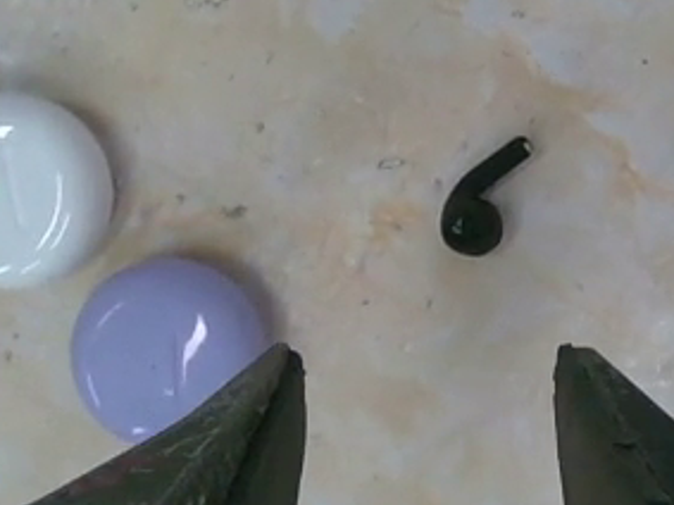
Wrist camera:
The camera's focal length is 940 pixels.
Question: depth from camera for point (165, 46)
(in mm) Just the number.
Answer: 246

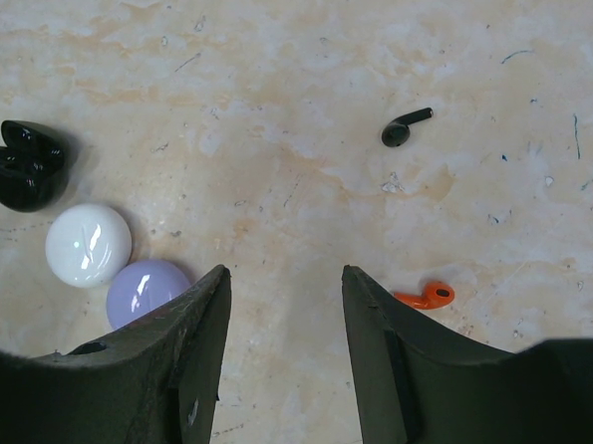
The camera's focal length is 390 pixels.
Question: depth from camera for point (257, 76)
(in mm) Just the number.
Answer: 234

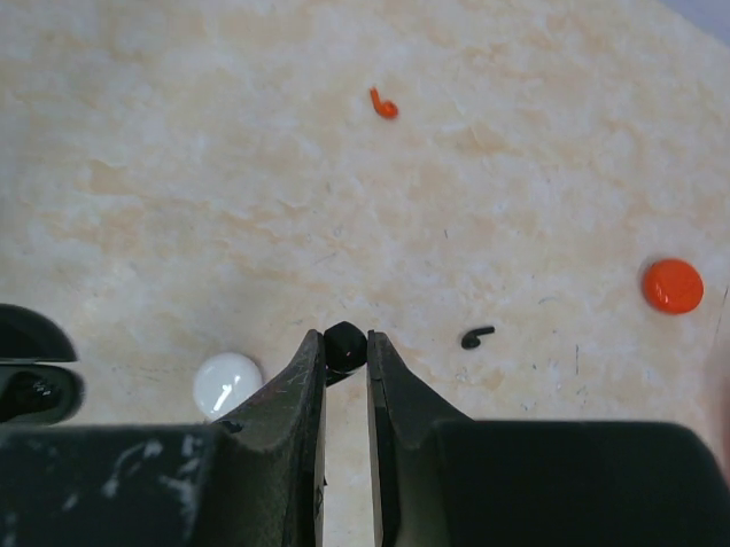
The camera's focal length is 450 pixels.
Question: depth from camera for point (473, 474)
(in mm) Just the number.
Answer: 34

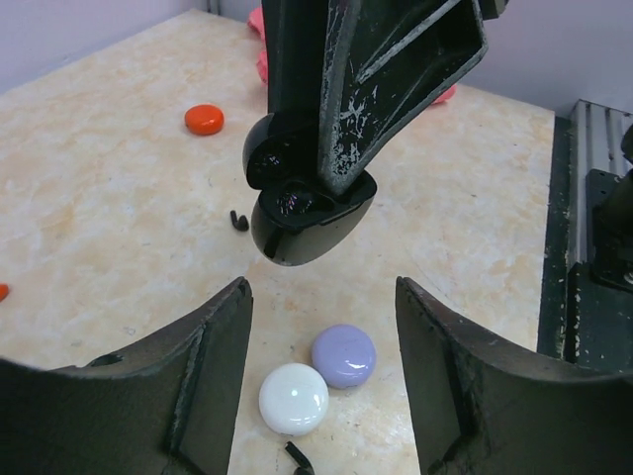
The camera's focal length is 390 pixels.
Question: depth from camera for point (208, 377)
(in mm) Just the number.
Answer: 92

